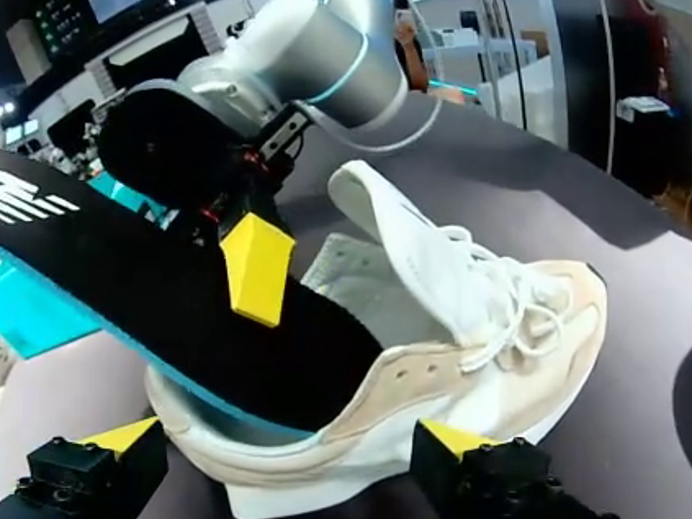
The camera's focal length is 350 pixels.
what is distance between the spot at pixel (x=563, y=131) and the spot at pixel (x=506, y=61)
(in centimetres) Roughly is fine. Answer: 112
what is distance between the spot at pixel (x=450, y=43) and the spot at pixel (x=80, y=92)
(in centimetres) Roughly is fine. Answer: 605
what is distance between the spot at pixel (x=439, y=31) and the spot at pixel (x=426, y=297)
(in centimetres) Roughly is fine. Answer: 243
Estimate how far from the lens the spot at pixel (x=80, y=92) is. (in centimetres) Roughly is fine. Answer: 432
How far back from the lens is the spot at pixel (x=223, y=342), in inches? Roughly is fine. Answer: 4
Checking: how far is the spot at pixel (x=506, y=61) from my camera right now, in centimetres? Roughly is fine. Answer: 228
